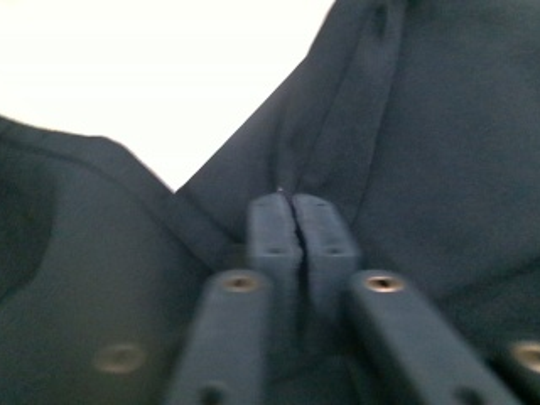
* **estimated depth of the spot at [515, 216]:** 12.7 cm
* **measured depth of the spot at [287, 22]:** 16.3 cm
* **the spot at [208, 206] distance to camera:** 13.4 cm
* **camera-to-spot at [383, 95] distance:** 14.4 cm
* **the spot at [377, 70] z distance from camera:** 14.5 cm
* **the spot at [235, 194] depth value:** 13.4 cm
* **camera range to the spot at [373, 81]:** 14.4 cm
